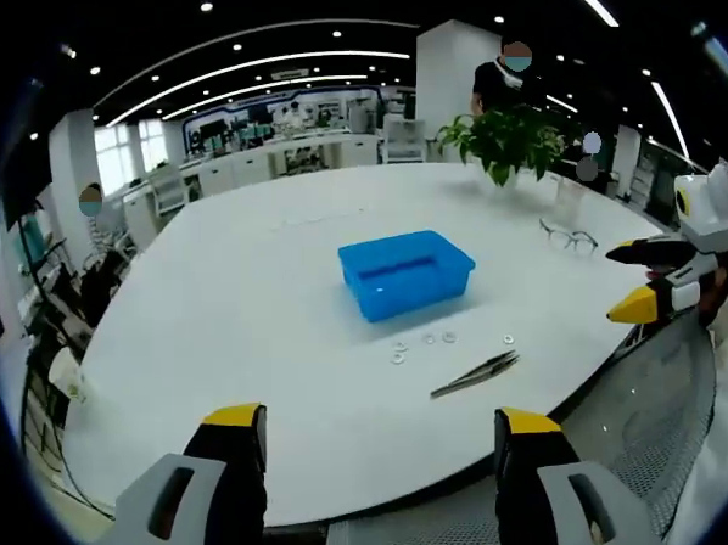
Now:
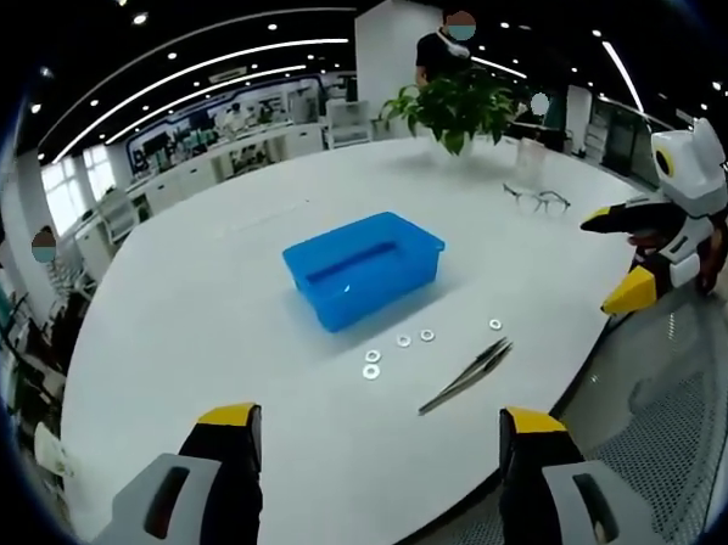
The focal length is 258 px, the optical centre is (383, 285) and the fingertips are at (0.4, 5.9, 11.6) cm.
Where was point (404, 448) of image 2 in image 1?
[414, 423]
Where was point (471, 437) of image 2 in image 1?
[472, 422]
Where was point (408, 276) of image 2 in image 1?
[441, 287]
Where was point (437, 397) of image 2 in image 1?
[448, 386]
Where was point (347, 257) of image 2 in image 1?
[392, 263]
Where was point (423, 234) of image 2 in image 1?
[458, 253]
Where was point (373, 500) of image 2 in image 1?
[378, 463]
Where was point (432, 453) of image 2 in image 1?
[437, 431]
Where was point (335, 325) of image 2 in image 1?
[373, 317]
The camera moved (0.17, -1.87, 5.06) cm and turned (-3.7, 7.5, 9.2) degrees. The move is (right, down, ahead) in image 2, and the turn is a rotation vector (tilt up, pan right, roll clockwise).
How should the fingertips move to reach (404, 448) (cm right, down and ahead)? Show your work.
Match in image 1: (414, 423)
Lens distortion: too large to triangulate
Depth by eye ≈ 17.6 cm
Right of the camera ≈ 1.7 cm
Down from the camera ≈ 13.1 cm
Offset = (right, down, depth) - fingertips = (1.7, 13.1, 17.6) - (0.4, 5.9, 11.6) = (1.3, 7.2, 6.0) cm
Between the fingers? no
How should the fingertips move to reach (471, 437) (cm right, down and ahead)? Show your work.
Match in image 1: (472, 422)
Lens distortion: too large to triangulate
Depth by eye ≈ 17.8 cm
Right of the camera ≈ 7.3 cm
Down from the camera ≈ 12.6 cm
Offset = (right, down, depth) - fingertips = (7.3, 12.6, 17.8) - (0.4, 5.9, 11.6) = (6.9, 6.7, 6.2) cm
Between the fingers? no
